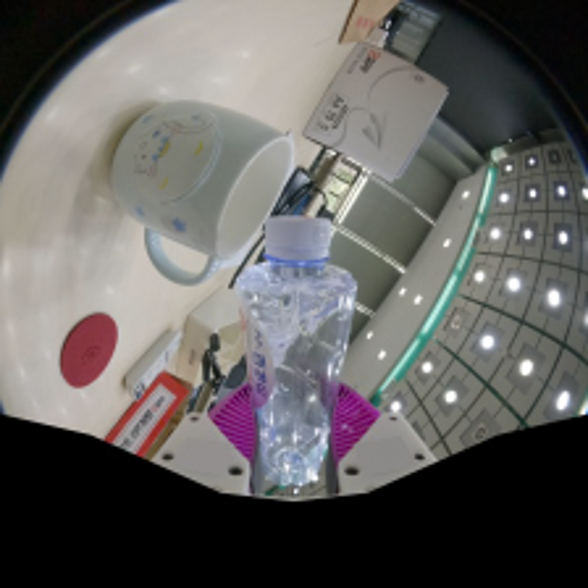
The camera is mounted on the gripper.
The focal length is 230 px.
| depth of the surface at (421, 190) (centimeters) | 428.0 |
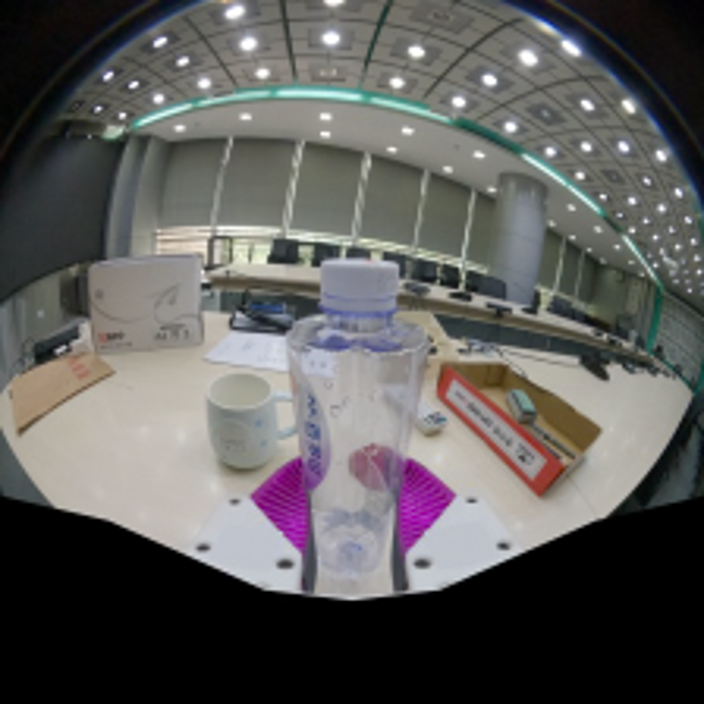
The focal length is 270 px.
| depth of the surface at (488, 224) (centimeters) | 560.2 |
